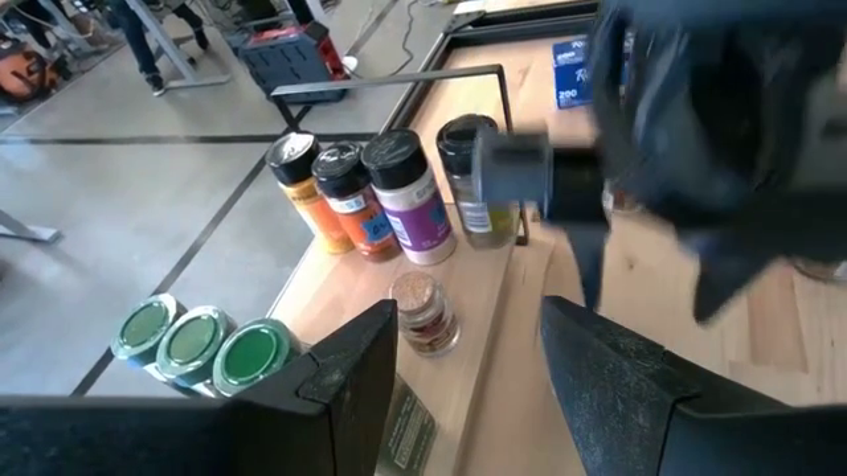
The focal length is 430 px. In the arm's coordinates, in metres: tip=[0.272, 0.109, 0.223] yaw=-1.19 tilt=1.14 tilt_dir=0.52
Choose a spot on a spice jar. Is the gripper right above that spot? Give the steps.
Spice jar: pixel (293, 152)
Going straight down, the gripper lands: below the picture
Error right in the picture ~ -0.140 m
Error up in the picture ~ 0.223 m
Picture right, in the arm's axes = (cos(yaw), sin(yaw)) = (cos(-1.19), sin(-1.19)) = (0.372, -0.928)
Picture up, in the arm's axes = (-sin(yaw), cos(yaw)) = (0.928, 0.372)
Move = error right * picture right + error up * picture up = -0.140 * (0.372, -0.928) + 0.223 * (0.928, 0.372) = (0.155, 0.213) m
Target = tip + move = (0.272, 0.109) + (0.155, 0.213) = (0.427, 0.322) m
Length of the move = sqrt(0.155**2 + 0.213**2) = 0.263 m
Lined up (within 0.02 m)? 0.263 >= 0.02, so no
